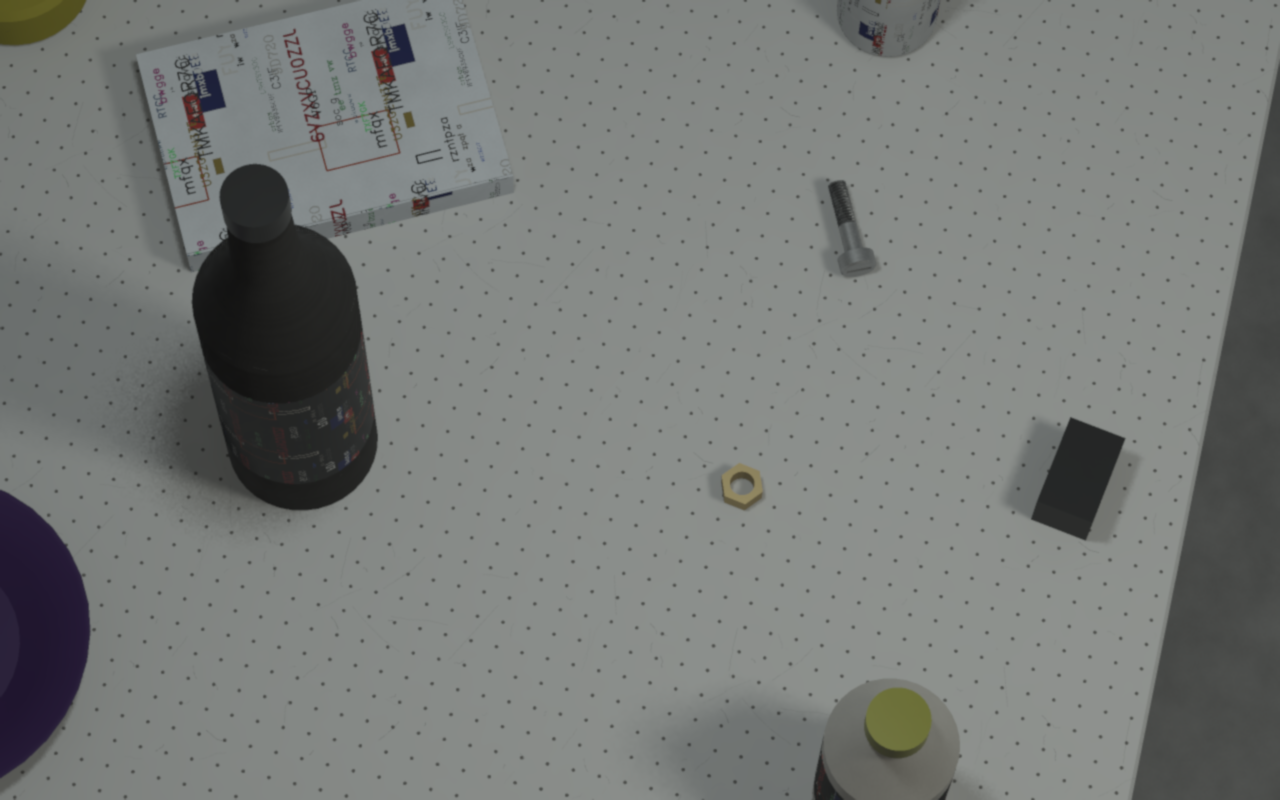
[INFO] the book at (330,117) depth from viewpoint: 1.9 metres
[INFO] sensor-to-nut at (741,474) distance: 1.9 metres
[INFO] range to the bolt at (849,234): 1.9 metres
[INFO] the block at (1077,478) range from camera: 1.9 metres
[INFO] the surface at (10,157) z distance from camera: 2.0 metres
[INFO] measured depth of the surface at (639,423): 1.9 metres
